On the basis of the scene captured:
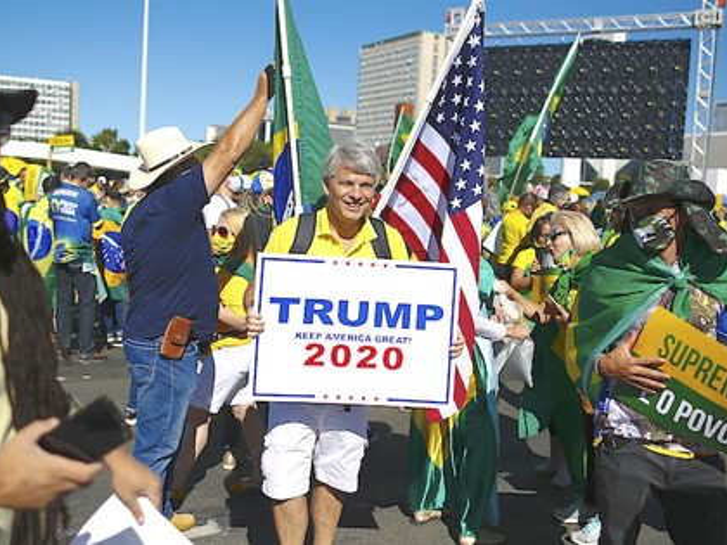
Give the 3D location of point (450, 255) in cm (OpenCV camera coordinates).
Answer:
(47, -9, 439)

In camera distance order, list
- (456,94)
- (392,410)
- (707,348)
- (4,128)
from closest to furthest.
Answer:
(4,128) < (707,348) < (456,94) < (392,410)

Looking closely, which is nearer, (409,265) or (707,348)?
(707,348)

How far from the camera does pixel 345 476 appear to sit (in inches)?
145

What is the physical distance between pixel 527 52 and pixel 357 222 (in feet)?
79.4

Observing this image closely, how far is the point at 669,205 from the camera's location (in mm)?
3126

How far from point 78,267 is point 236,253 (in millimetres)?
4791

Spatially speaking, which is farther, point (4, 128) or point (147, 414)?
point (147, 414)

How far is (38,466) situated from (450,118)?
3410mm

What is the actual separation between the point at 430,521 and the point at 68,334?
14.4 feet

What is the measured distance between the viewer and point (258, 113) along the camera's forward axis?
12.4ft

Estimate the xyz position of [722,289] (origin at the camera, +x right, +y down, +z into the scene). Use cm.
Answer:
(138, 7, 317)

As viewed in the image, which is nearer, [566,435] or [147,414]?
[147,414]

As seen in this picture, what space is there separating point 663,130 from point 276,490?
2308 cm

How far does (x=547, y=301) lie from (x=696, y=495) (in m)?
1.06

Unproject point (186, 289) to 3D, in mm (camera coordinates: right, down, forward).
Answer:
(-846, 83, 3833)

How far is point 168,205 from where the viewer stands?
3.68 m

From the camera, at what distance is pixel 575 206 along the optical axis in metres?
9.88

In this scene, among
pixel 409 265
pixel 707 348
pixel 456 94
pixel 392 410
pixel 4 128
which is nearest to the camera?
pixel 4 128

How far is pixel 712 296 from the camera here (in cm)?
317

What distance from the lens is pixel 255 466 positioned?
5346 millimetres

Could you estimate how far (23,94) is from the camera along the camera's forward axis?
5.51 feet

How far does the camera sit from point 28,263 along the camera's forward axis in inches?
71.1
